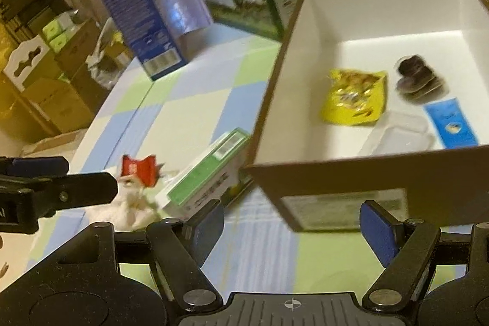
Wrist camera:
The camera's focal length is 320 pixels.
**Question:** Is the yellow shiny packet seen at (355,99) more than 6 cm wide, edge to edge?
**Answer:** Yes

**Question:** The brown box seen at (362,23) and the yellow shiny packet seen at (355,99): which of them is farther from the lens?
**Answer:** The brown box

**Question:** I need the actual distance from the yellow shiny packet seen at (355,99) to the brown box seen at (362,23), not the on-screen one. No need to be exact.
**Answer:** 16 cm

